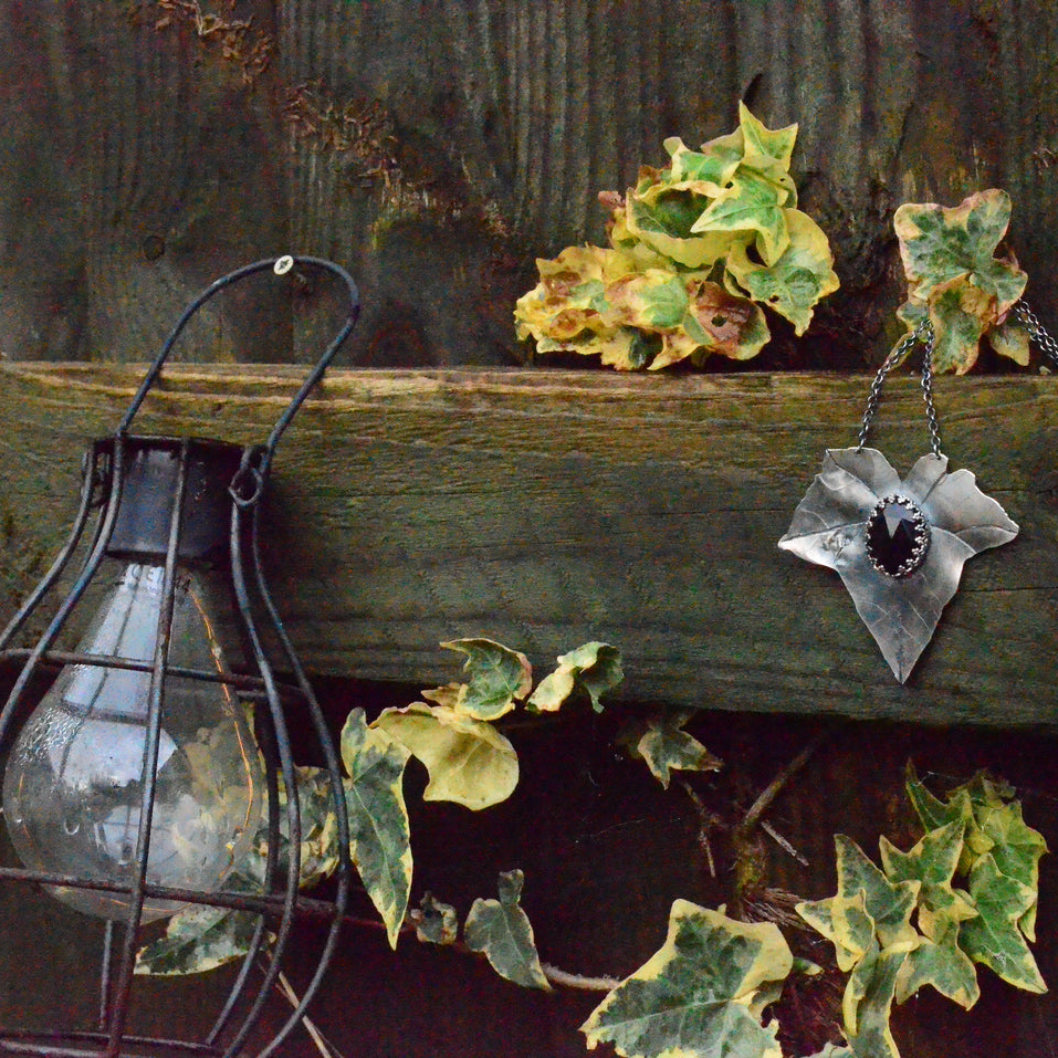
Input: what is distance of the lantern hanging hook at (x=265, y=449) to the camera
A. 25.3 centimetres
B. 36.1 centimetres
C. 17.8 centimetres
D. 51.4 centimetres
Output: B
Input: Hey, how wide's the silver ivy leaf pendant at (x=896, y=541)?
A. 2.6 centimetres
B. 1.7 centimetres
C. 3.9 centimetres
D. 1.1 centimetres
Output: C
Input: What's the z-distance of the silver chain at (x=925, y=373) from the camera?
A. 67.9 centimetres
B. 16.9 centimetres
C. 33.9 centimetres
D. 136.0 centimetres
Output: C
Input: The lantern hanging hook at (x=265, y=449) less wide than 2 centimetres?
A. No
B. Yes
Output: A
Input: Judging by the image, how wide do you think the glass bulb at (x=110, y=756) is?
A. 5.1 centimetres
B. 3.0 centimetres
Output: A
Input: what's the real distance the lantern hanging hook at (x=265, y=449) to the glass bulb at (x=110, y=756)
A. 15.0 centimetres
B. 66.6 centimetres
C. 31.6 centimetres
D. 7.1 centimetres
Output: D
